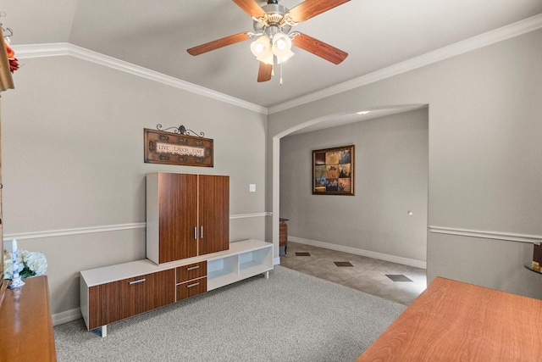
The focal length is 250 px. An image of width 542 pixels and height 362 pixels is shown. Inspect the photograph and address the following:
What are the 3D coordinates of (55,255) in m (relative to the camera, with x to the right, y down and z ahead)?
(-2.04, 0.71, 2.33)

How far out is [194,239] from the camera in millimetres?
2863

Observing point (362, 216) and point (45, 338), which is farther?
point (362, 216)

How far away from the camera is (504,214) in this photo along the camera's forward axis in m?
2.14

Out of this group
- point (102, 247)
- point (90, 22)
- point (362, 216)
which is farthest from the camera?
point (362, 216)

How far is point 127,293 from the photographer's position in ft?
7.49

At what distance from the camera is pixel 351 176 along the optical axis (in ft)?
16.1

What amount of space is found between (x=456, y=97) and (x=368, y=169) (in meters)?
2.39

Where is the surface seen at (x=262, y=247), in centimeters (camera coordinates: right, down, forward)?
(-13, 96, 354)

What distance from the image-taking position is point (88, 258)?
2512mm

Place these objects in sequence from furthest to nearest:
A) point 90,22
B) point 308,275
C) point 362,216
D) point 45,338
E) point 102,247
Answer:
point 362,216
point 308,275
point 102,247
point 90,22
point 45,338

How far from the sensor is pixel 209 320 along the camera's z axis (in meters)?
2.45

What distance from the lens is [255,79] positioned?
3.09m

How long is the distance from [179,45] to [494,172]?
10.2 ft

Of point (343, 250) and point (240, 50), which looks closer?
point (240, 50)

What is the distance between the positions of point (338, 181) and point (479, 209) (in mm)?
2926

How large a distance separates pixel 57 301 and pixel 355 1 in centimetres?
365

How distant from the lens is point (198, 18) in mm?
1956

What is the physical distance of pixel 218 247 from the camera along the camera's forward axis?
310 cm

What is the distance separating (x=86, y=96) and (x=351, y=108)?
3000mm

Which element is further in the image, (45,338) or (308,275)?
(308,275)

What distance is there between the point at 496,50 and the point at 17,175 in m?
4.37

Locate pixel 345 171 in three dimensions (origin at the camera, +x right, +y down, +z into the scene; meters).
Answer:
(1.51, -0.19, 5.01)
